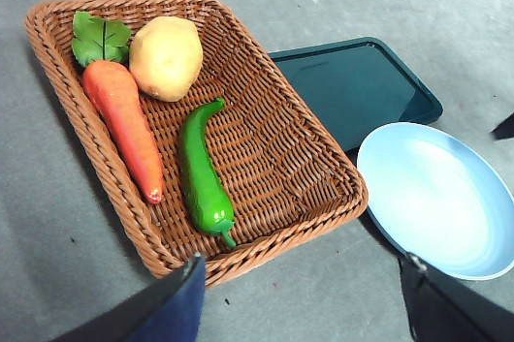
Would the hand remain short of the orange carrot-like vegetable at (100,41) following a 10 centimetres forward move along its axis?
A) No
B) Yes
B
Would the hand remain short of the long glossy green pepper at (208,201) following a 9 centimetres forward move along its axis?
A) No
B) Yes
B
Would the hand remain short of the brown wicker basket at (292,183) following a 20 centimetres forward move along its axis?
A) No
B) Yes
B
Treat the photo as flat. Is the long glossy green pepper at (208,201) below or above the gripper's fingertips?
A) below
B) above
B
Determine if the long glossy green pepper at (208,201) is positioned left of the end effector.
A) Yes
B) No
A
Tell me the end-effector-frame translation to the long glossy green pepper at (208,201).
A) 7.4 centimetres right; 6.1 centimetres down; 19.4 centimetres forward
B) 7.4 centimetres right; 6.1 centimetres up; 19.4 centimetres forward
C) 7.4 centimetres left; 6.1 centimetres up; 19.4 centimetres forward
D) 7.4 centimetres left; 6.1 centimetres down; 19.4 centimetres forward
D
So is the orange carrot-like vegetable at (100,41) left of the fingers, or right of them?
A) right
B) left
B
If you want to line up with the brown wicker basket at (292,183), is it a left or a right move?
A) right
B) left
B
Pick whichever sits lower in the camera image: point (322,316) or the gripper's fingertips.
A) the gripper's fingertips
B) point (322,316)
B
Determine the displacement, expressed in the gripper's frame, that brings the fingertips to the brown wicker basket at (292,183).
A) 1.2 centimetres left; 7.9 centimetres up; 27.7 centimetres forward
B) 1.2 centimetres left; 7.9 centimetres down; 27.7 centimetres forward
B
